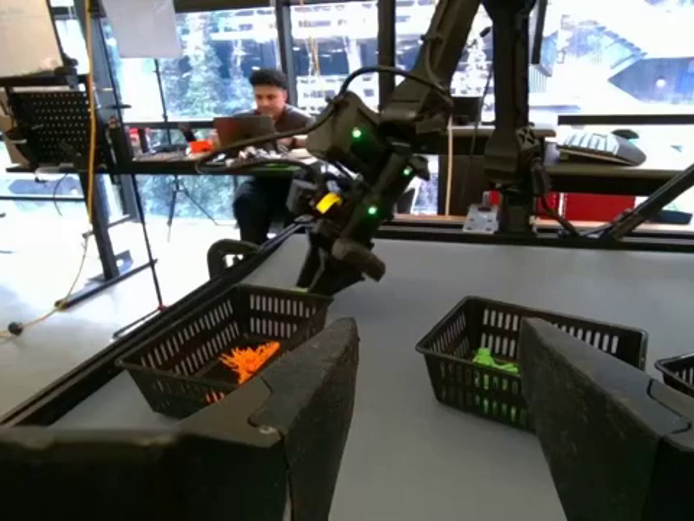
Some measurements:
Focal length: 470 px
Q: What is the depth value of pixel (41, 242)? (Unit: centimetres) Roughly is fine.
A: 368 cm
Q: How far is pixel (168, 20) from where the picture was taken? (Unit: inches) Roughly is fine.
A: 116 in
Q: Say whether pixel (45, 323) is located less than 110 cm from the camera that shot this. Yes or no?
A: No
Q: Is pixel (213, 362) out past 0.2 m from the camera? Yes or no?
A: Yes
